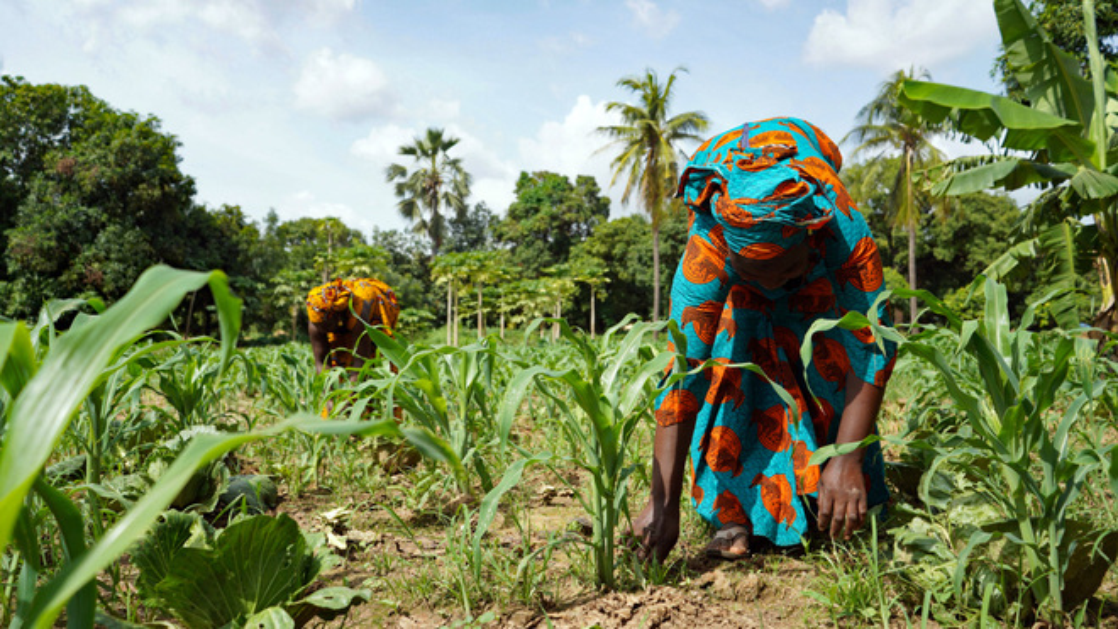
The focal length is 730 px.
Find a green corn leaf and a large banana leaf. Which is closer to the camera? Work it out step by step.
Green corn leaf: pixel (498, 494), depth ≈ 186.0 cm
Large banana leaf: pixel (998, 119), depth ≈ 378.3 cm
Depths: 186.0 < 378.3
Answer: green corn leaf
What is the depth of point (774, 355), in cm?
246.4
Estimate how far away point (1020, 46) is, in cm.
499.0
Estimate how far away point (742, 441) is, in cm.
251.2
